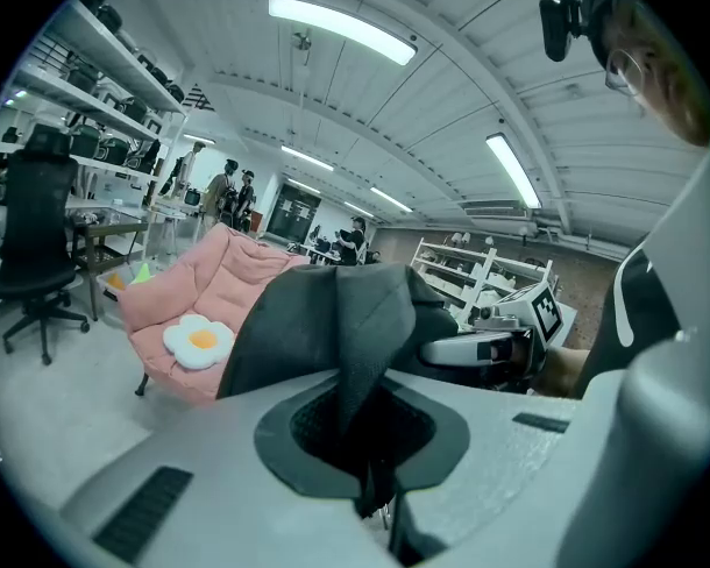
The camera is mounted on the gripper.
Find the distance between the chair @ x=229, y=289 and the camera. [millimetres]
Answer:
869mm
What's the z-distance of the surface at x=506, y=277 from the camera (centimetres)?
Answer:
250.5cm
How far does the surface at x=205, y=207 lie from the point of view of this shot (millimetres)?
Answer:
2138mm
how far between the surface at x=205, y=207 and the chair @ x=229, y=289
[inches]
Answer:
95.4in
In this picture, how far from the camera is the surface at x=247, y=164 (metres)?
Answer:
4.166m
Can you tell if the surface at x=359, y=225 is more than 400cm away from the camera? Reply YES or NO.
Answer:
NO
